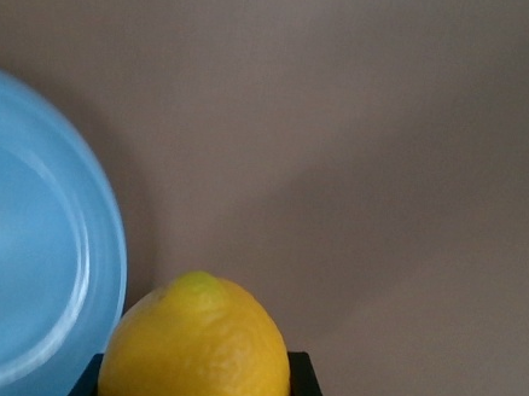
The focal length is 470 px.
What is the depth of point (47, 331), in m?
0.236
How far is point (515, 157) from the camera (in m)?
0.259
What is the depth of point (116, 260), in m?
0.229
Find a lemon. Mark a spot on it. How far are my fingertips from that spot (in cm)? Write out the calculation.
Where the fingertips would meet: pixel (200, 372), depth ≈ 16.4 cm
Lemon: pixel (195, 374), depth ≈ 11.4 cm
Ahead = object depth - fingertip depth = 11.4 - 16.4 = -5.0 cm
Right of the fingertips ≈ 0.2 cm
Down from the fingertips ≈ -1.8 cm
Distance = sqrt(ahead^2 + right^2 + down^2) = sqrt((-5.0)^2 + 0.2^2 + (-1.8)^2) = 5.3 cm
